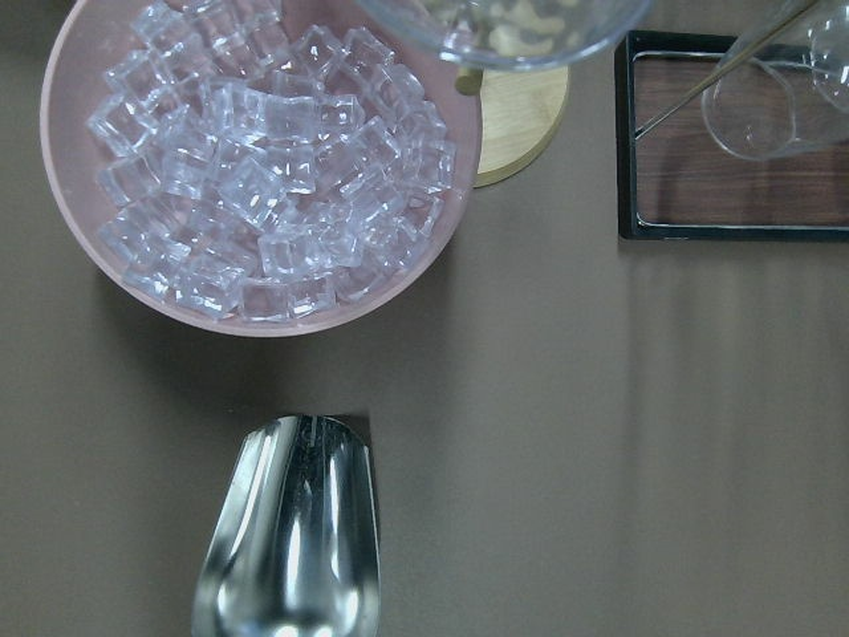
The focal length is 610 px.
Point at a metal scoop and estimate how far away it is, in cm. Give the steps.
Position in the image: (289, 569)
Edge pixels: (216, 526), (376, 526)
Span in pixels = 376 − 216 = 160 px
Actual span ≈ 8.7 cm
Distance = focal length × actual span ÷ span in pixels = 610 × 8.7 ÷ 160 = 33.2 cm
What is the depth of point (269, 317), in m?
0.287
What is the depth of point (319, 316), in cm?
28.6
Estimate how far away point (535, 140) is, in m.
0.382
